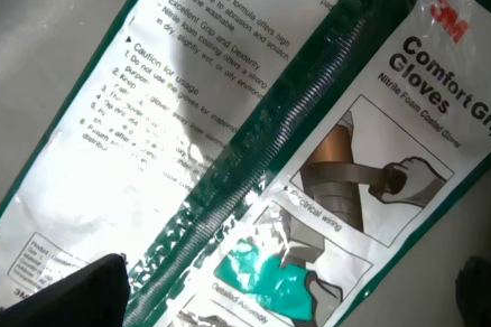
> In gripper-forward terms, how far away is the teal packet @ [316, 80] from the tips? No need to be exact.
About 6 centimeters, forward only.
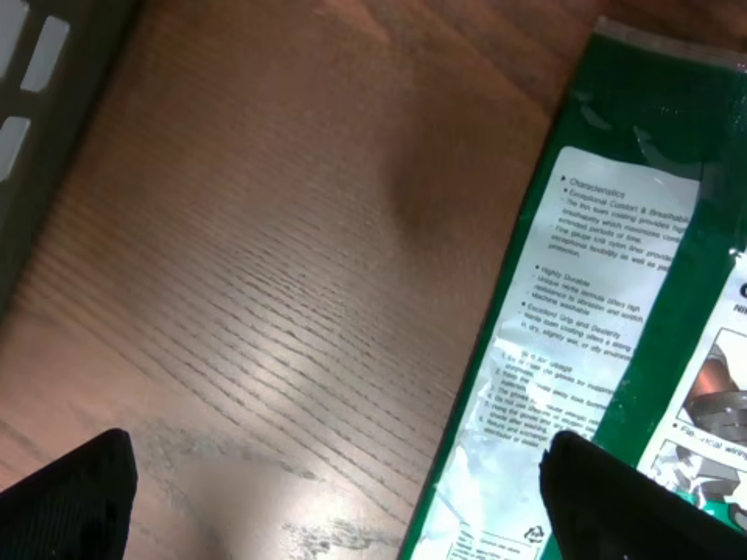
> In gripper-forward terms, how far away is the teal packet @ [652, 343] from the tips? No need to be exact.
About 9 centimeters, forward only.
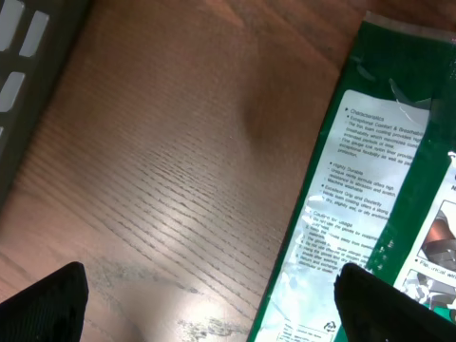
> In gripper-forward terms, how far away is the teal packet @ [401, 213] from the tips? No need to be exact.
About 9 centimeters, forward only.
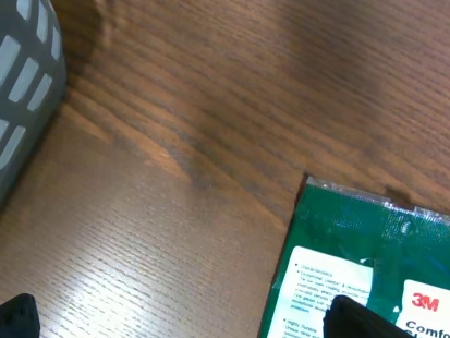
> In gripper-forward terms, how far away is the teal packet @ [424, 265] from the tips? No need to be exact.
About 10 centimeters, forward only.
